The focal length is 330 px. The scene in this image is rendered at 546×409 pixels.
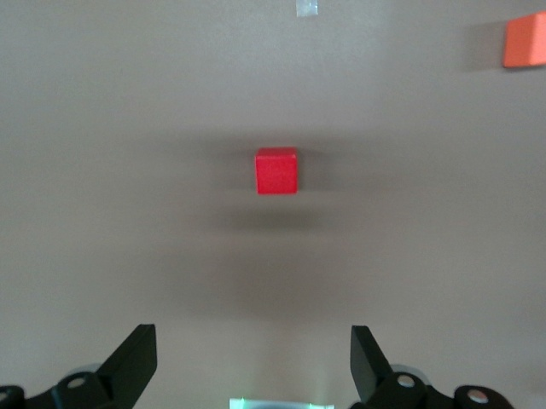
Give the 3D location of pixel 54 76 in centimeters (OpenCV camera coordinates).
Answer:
(-27.5, -16.4, 40.7)

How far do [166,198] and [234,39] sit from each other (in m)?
0.23

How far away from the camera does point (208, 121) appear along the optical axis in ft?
1.38

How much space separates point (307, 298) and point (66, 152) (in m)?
0.40

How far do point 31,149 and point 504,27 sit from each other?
1.988 feet

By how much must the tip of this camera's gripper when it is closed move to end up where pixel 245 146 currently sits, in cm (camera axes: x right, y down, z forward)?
(-2.9, -14.3, 26.8)

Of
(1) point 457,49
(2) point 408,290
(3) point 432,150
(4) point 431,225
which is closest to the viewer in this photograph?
(1) point 457,49

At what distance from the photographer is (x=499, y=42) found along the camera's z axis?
378mm

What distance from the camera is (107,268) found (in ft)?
1.66

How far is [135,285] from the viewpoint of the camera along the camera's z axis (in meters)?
0.52

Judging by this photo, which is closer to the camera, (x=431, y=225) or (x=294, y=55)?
(x=294, y=55)

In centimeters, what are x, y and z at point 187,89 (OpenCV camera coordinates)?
(-11.0, -14.7, 40.8)

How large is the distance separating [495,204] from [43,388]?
822mm

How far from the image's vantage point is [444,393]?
581 mm

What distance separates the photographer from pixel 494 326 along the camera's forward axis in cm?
52.4

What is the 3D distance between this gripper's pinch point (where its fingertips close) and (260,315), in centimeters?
38.3

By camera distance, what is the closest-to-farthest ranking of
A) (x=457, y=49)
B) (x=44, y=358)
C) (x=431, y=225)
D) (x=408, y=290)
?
(x=457, y=49) < (x=431, y=225) < (x=408, y=290) < (x=44, y=358)

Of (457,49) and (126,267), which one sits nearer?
(457,49)

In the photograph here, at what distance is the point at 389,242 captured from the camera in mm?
476

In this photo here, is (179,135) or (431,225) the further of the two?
(431,225)

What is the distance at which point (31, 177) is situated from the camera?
0.46m

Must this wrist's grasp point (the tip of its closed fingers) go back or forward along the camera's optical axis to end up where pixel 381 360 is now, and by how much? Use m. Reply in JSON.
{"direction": "back", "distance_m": 0.046}

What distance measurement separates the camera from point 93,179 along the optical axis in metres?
0.45

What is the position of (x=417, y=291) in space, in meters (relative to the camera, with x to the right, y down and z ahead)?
(0.218, 0.128, 0.505)

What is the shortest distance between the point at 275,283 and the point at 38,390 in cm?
50.4

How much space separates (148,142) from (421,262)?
1.377 feet

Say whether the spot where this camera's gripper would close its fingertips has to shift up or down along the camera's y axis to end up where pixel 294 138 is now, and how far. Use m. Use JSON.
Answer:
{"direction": "up", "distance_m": 0.152}
